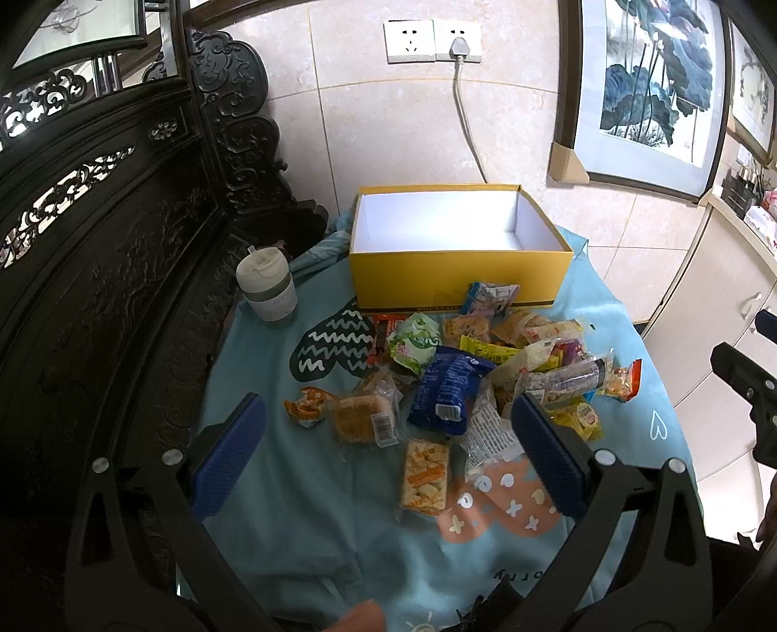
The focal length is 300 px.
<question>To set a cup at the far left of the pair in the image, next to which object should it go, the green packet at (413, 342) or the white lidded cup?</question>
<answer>the white lidded cup</answer>
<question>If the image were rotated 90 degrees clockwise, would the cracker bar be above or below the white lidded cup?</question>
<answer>below</answer>
